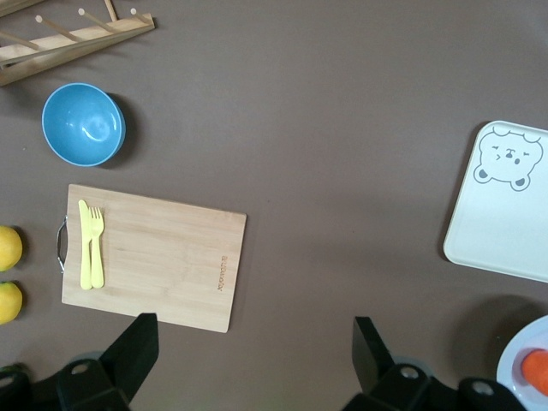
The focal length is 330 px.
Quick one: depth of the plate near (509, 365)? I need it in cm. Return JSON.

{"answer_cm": 62.7}

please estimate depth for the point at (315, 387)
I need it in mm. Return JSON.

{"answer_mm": 676}

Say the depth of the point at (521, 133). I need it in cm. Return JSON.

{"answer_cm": 58.5}

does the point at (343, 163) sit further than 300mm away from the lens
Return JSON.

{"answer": true}

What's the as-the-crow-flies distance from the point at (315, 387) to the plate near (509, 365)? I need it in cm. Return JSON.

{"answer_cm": 37.3}

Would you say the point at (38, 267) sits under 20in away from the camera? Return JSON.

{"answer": false}

